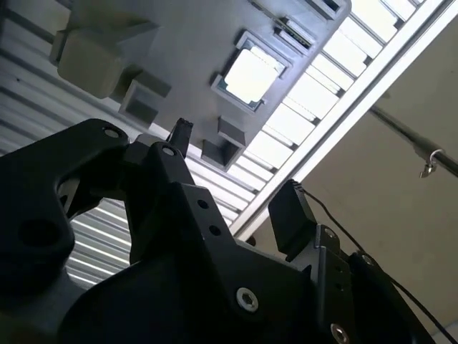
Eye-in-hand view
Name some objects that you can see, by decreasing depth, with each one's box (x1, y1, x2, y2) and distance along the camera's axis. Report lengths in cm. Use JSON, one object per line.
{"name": "dark metal rod", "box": [370, 106, 458, 177], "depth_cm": 46.5}
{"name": "gray plastic block", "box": [201, 140, 241, 170], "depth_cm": 31.8}
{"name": "gray plastic block", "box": [218, 118, 246, 148], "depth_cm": 29.6}
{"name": "gray fixture plate", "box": [90, 0, 351, 169], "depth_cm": 27.5}

